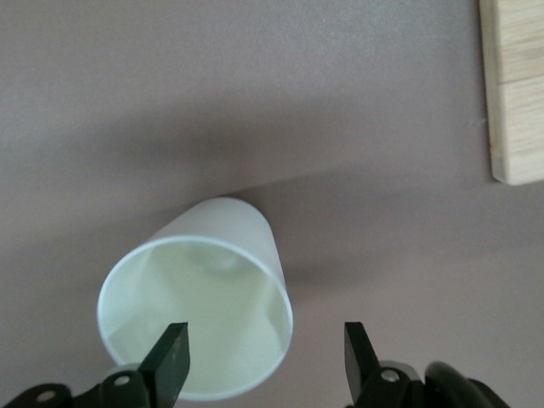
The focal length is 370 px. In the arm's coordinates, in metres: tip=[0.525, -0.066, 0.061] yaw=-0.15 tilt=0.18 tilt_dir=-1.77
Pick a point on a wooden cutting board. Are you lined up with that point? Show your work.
Wooden cutting board: at (540, 65)
Where the gripper would land: (265, 330)
Gap right in the picture: about 0.134 m
Gap up in the picture: about 0.115 m
Picture right, in the arm's axes = (cos(yaw), sin(yaw)) = (cos(-0.15), sin(-0.15)) = (0.989, -0.149)
Picture up, in the arm's axes = (-sin(yaw), cos(yaw)) = (0.149, 0.989)
Move = gap right * picture right + gap up * picture up = 0.134 * (0.989, -0.149) + 0.115 * (0.149, 0.989) = (0.150, 0.094) m
Target = tip + move = (0.525, -0.066) + (0.150, 0.094) = (0.675, 0.028) m
Distance to move = sqrt(0.150^2 + 0.094^2) = 0.177 m
Lined up (within 0.02 m)? 0.177 >= 0.02, so no
